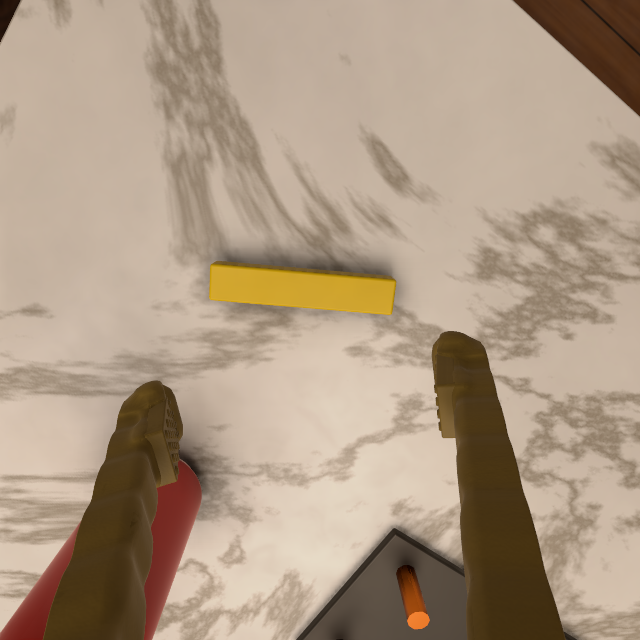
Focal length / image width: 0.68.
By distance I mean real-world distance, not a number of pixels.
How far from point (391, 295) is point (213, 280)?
0.376 feet

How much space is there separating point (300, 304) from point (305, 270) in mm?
22

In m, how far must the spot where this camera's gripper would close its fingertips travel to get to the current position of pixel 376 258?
0.151

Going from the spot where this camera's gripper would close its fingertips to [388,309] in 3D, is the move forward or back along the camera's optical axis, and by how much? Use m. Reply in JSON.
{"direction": "forward", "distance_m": 0.119}

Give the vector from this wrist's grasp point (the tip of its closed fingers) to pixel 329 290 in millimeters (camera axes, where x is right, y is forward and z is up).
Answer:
(12, 115, 44)

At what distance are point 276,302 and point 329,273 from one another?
0.039 m

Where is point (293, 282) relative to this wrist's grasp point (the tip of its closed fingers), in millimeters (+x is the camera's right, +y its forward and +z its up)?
(-11, 113, 49)

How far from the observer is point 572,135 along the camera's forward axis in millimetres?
283

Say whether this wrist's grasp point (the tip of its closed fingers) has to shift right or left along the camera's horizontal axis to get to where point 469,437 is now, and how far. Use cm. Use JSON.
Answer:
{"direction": "right", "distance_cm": 4.1}

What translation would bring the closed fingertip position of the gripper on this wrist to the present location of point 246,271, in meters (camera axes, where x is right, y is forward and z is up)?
(-0.041, 0.110, 0.056)

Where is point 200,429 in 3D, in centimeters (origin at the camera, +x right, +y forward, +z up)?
(-8.8, 32.8, -8.1)

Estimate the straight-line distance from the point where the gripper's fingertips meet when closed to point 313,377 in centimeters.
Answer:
14.9

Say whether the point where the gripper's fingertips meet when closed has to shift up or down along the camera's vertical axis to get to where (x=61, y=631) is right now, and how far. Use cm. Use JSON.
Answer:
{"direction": "down", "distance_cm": 2.5}

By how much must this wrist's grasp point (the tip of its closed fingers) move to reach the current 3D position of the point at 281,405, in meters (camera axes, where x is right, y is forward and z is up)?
(-0.023, 0.153, -0.037)

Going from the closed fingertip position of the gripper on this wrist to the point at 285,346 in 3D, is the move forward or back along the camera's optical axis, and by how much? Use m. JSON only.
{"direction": "forward", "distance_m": 0.142}

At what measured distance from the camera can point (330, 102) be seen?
0.902 ft

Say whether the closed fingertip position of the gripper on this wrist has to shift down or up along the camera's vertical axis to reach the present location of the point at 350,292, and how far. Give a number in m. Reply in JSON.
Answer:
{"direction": "up", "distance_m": 0.043}

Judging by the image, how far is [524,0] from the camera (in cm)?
103.0

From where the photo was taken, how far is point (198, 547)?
0.354 m

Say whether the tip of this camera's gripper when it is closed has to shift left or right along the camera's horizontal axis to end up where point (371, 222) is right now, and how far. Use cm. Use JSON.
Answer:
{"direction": "right", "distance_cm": 4.0}
